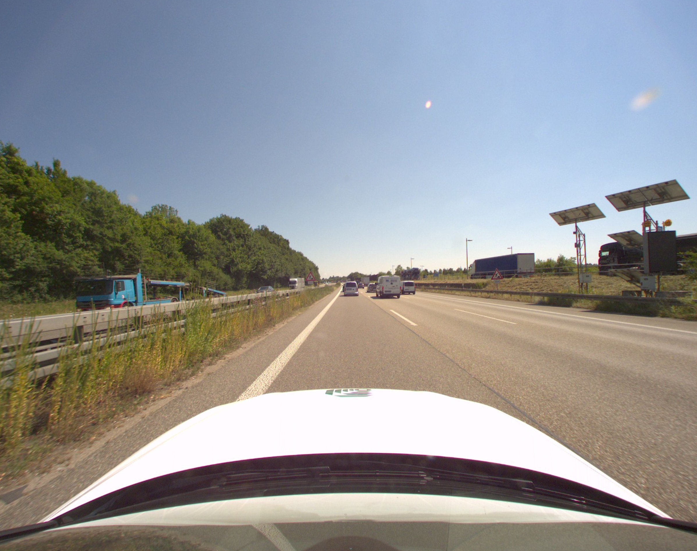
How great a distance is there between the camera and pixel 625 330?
8.81m

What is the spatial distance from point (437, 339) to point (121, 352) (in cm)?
684

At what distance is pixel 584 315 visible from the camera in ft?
40.7

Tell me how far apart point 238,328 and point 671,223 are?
2097cm

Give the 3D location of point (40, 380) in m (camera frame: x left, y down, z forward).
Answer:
(3.23, 1.08, 2.86)

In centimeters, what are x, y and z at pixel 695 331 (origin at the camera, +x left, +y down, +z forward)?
(-1014, 164, 834)

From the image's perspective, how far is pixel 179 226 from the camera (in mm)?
53110

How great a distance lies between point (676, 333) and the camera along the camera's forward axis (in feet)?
27.0

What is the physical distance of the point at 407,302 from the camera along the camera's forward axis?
22.7 m

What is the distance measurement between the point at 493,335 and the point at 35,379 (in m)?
9.07

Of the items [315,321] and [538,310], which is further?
[538,310]

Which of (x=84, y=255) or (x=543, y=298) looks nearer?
(x=543, y=298)

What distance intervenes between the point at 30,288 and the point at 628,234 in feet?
144

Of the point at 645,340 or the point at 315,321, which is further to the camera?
the point at 315,321

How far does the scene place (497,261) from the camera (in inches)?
1898

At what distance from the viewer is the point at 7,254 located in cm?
2107

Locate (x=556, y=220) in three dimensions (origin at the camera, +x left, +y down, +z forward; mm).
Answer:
(-15323, -4023, 21085)

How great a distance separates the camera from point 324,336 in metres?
8.21

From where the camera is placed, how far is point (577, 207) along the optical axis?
63.7ft

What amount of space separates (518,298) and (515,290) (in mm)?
1832

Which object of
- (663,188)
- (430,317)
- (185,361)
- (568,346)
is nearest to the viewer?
(185,361)

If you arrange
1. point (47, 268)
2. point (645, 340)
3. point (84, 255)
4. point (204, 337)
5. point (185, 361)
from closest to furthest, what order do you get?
1. point (185, 361)
2. point (204, 337)
3. point (645, 340)
4. point (47, 268)
5. point (84, 255)

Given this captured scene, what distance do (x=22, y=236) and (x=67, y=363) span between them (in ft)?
101
